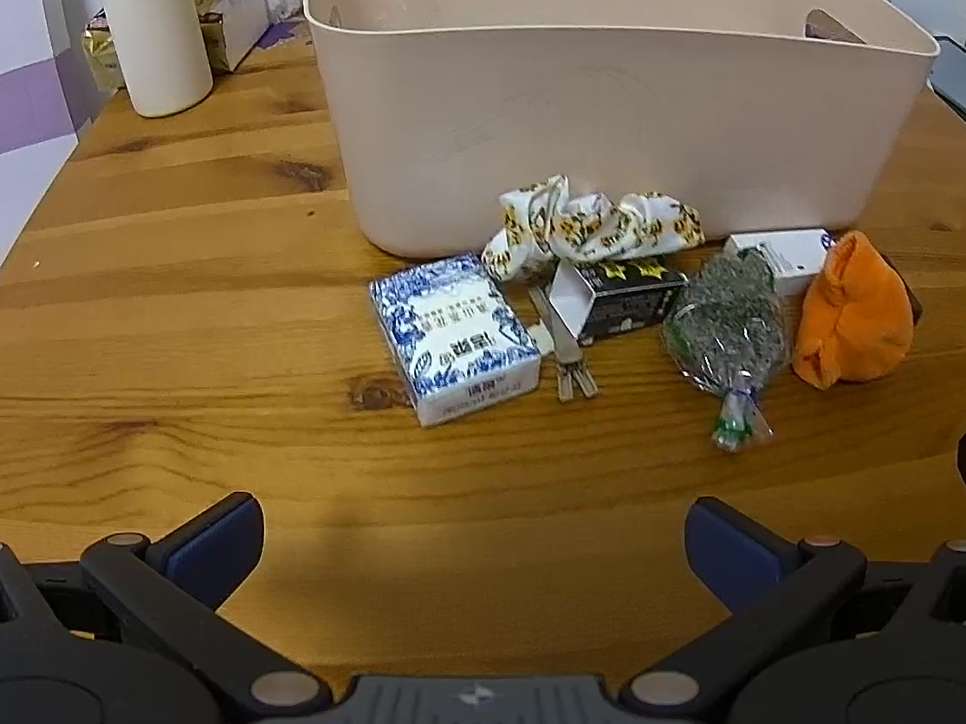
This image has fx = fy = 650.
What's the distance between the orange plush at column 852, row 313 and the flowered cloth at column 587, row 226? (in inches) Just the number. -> 4.5
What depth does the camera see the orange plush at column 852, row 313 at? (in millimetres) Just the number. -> 226
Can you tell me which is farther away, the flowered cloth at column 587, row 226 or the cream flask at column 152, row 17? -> cream flask
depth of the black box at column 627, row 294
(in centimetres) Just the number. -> 24.4
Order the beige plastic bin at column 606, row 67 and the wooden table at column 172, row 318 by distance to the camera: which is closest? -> beige plastic bin
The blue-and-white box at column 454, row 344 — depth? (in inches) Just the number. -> 9.2
